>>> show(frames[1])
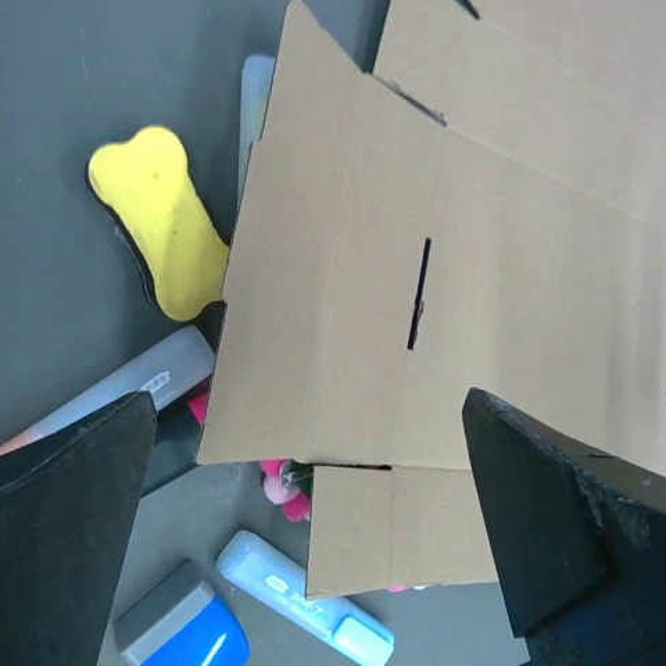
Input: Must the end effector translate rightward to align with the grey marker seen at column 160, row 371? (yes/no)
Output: no
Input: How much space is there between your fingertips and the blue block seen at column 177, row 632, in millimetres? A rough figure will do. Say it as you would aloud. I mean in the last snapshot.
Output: one hundred forty-three millimetres
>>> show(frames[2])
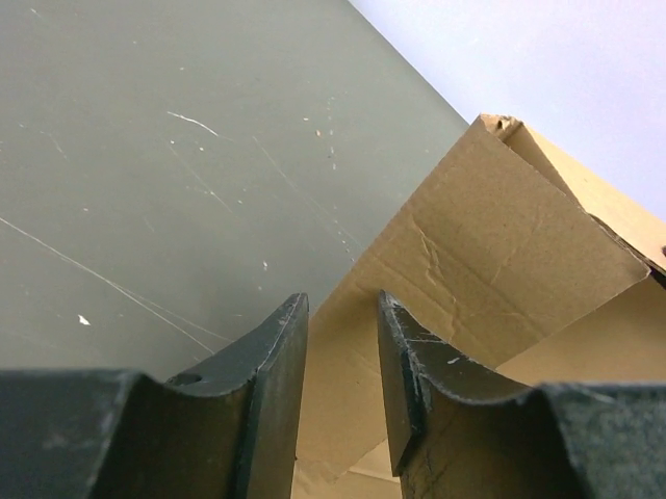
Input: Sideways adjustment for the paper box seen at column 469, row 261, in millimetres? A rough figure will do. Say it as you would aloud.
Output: forty-four millimetres right
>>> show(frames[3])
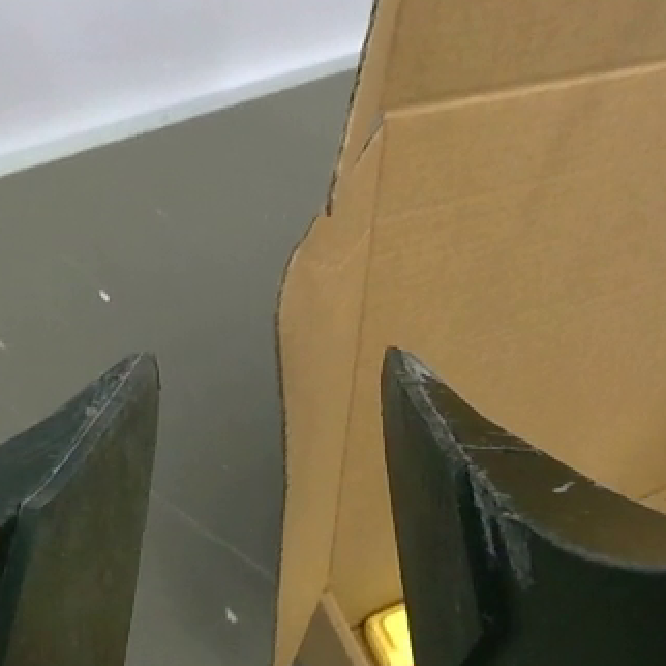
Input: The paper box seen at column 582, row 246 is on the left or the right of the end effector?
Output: right
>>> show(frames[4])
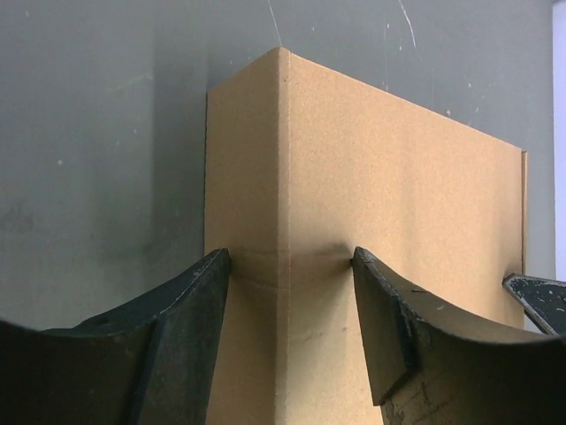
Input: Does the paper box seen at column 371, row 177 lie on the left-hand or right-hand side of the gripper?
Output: right
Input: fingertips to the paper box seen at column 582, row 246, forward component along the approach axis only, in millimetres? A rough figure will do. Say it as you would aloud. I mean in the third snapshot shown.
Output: eighty-one millimetres
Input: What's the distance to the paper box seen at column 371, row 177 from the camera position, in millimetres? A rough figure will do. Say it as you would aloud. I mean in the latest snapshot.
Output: one hundred fifty-seven millimetres
